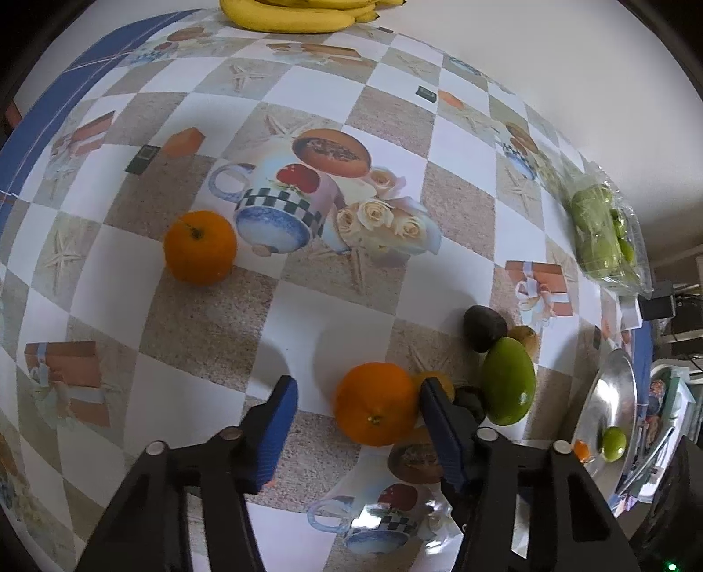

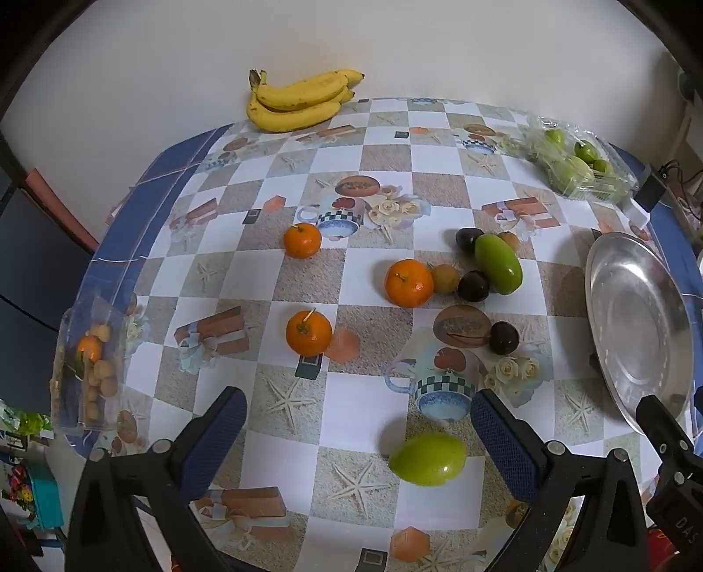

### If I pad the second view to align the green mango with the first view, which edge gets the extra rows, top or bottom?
Top

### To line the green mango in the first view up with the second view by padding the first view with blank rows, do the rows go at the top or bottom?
Bottom

